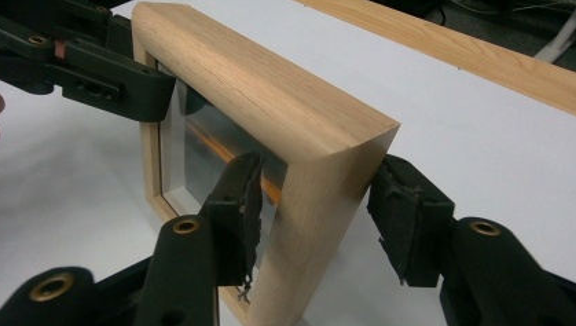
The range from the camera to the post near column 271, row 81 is 82 mm.
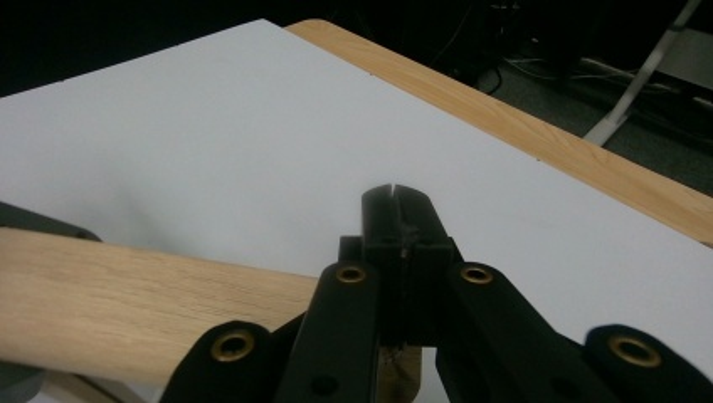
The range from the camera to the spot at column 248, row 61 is 416 mm.
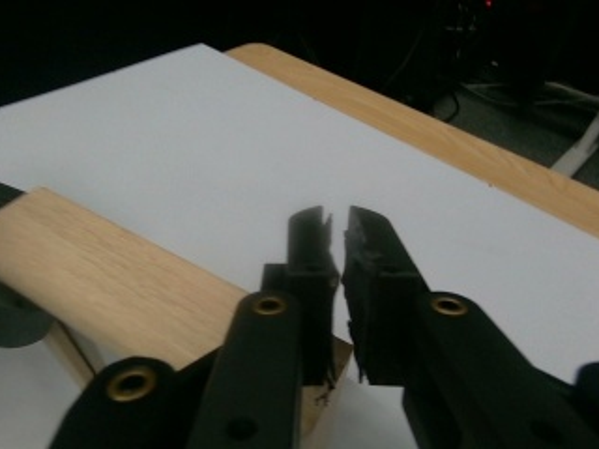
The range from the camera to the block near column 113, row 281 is 113 mm.
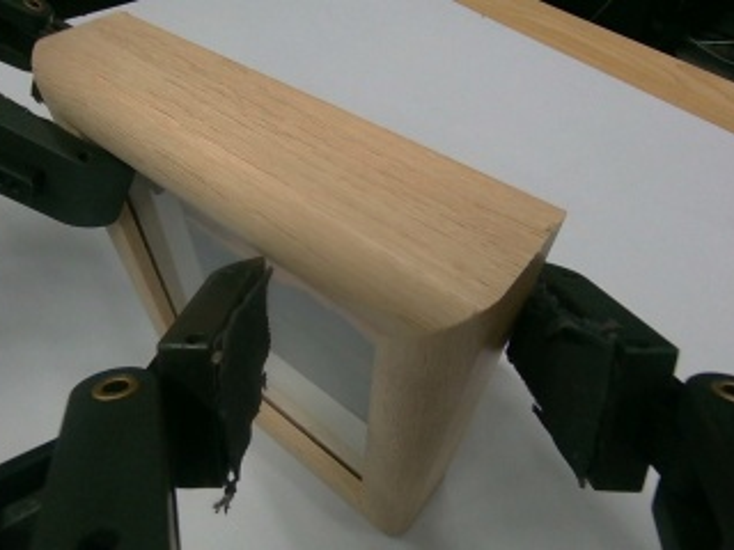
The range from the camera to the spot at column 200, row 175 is 92 mm.
